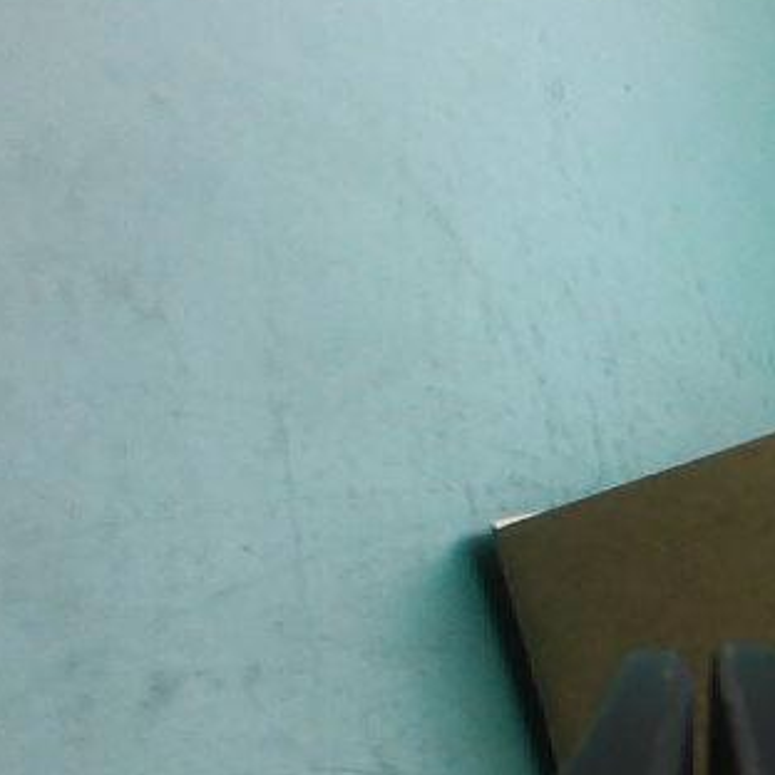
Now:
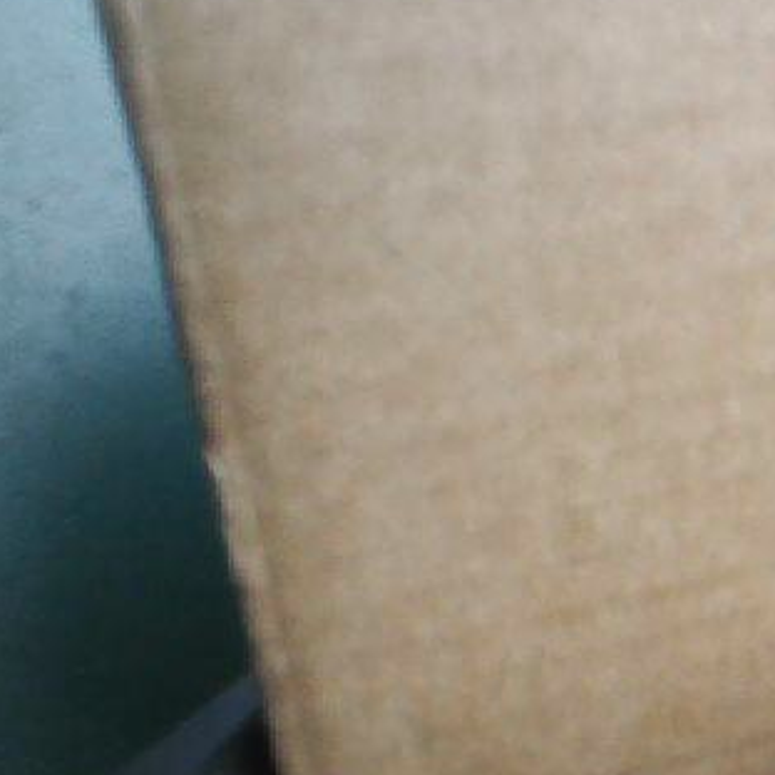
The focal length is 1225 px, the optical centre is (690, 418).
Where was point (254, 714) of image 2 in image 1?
on the gripper
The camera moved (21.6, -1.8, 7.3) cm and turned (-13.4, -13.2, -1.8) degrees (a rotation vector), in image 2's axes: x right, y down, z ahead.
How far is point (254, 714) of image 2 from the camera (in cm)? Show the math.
Match in image 1: it moves with the camera, so can't triangulate
Depth ≈ 10.1 cm
